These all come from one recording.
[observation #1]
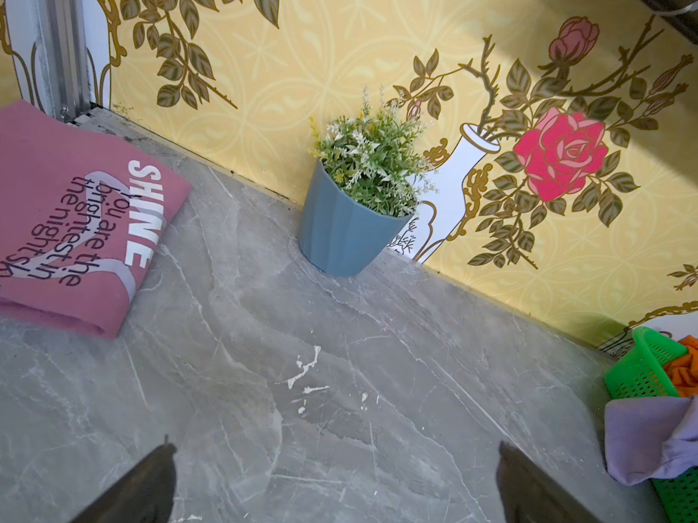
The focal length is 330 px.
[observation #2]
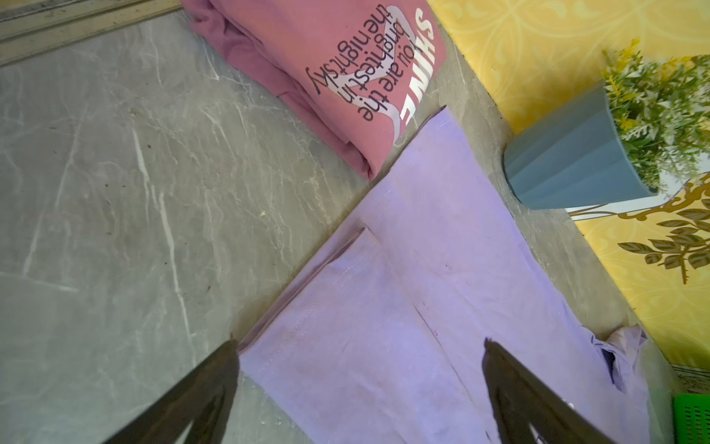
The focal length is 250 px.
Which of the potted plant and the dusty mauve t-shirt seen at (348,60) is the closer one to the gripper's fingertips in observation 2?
dusty mauve t-shirt
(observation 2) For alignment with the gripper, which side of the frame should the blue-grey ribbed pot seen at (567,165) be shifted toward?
left
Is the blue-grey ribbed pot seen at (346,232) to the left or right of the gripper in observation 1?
right
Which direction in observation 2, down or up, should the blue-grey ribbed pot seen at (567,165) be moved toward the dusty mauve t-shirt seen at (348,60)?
up
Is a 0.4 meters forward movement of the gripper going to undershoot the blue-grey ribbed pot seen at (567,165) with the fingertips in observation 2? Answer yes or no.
No
